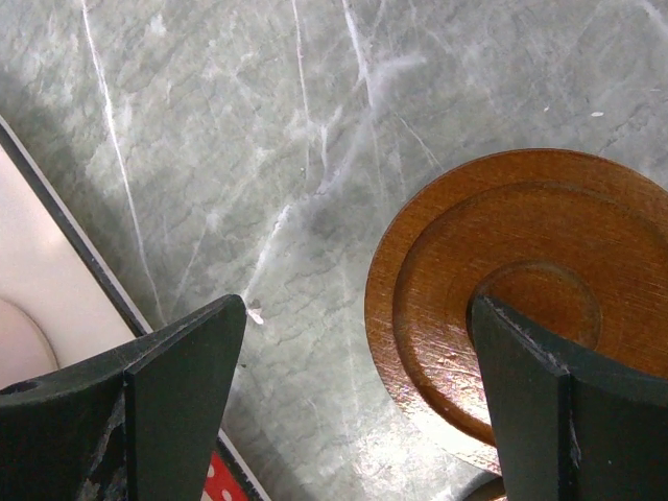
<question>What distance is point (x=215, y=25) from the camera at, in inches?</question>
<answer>6.9 inches</answer>
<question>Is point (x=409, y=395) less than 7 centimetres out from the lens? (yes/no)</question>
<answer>no</answer>
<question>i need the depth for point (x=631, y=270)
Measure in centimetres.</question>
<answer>12.5 centimetres</answer>
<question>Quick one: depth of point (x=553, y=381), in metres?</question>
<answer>0.079 metres</answer>
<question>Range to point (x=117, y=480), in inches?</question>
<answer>3.2 inches</answer>
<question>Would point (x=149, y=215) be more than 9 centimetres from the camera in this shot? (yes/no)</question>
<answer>yes</answer>
